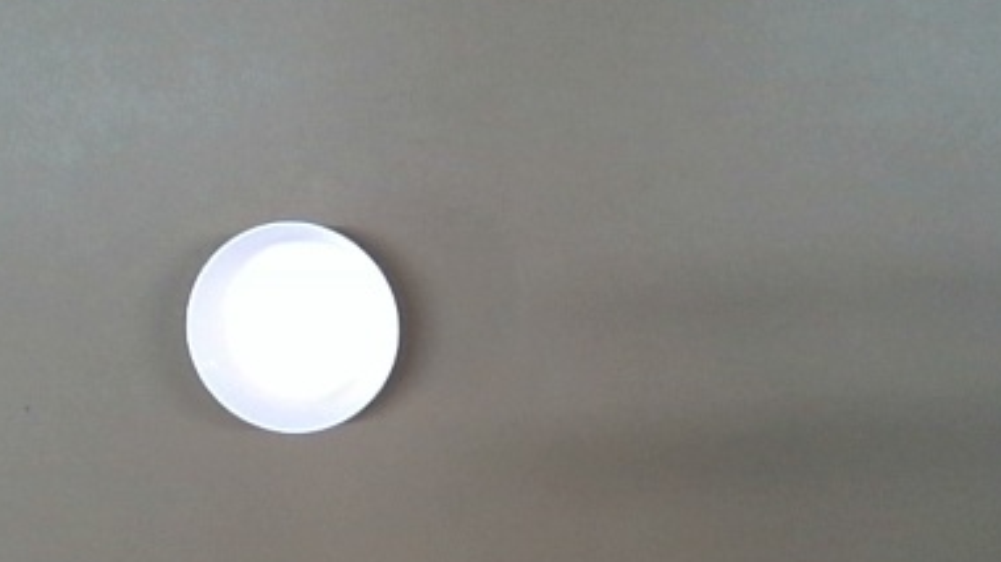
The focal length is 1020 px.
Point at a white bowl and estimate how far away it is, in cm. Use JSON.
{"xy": [292, 321], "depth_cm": 60.8}
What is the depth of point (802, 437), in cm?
62.4
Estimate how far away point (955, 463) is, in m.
0.63
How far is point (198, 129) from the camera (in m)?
0.59
